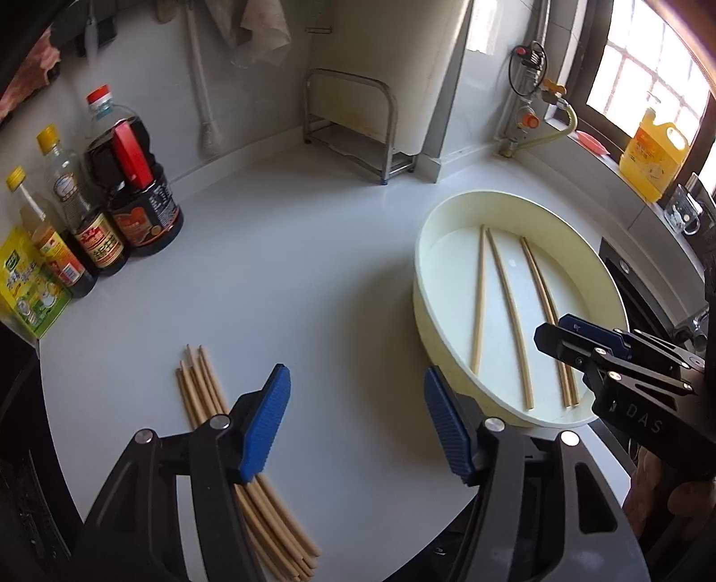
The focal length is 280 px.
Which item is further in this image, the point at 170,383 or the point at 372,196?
the point at 372,196

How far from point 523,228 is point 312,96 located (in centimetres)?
42.8

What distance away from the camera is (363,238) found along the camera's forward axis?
1.153ft

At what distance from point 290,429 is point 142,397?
0.577ft

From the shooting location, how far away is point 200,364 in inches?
9.76

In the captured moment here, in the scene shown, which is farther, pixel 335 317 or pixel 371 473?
pixel 335 317

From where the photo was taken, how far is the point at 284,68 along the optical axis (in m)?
0.338

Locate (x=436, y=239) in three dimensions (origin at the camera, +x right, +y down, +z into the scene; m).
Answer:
(0.096, -0.073, 0.314)

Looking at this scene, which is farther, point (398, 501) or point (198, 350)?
point (198, 350)

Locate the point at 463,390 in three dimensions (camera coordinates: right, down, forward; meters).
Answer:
(0.087, 0.074, 0.202)

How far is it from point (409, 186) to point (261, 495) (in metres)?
0.463

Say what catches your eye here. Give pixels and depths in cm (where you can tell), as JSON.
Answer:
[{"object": "yellow jug", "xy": [654, 152]}, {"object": "yellow-green pouch", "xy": [27, 287]}, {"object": "metal rack", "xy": [358, 130], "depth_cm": 38.6}]

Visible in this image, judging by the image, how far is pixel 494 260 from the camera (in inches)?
12.20

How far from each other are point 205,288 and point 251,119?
0.316 metres

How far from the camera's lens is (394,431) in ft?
0.751

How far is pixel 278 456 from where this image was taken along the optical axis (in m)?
0.209

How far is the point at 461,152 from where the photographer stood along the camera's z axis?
43.7 cm

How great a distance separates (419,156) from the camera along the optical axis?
42.1cm
